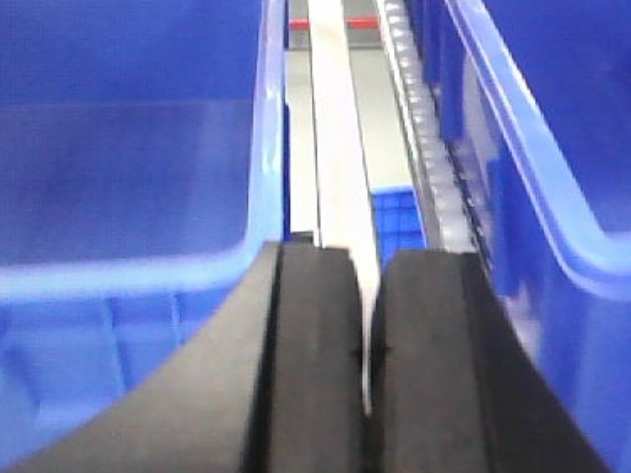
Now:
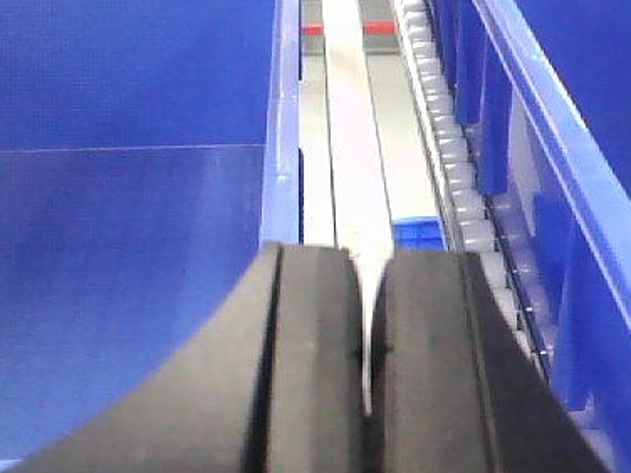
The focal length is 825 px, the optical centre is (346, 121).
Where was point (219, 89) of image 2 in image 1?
[215, 51]
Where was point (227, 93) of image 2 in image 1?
[223, 54]
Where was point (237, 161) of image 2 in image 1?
[231, 114]
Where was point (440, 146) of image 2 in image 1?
[411, 104]
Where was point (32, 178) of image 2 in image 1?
[54, 128]
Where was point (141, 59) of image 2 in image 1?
[148, 24]
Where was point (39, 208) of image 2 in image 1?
[61, 152]
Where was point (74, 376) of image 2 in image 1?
hidden
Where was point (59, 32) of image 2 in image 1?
[77, 1]
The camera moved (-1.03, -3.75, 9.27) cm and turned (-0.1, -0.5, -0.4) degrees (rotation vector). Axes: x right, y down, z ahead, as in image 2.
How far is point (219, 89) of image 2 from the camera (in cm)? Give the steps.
In image 1: (215, 51)
Lens distortion: small
With the camera's turn undone = (215, 51) rotated by (0.1, 0.5, 0.4) degrees = (223, 49)
Parallax in y = 49 - 89 = -40 px
Pixels from centre = 49 - 121 = -72 px
Depth = (focal length × move down - pixels from centre × move ahead) / parallax = (825 × (-3.75) - (-72) × 9.27) / (-40) = (-3093.75 - (-667.44)) / (-40) = -2426.31 / (-40) = 60.7 cm
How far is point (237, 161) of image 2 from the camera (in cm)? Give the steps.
In image 1: (231, 114)
Lens distortion: small
With the camera's turn undone = (231, 114) rotated by (0.1, 0.5, 0.4) degrees = (238, 112)
Parallax in y = 112 - 161 = -49 px
Pixels from centre = 112 - 121 = -9 px
Depth = (focal length × move down - pixels from centre × move ahead) / parallax = (825 × (-3.75) - (-9) × 9.27) / (-49) = (-3093.75 - (-83.43)) / (-49) = -3010.32 / (-49) = 61.4 cm
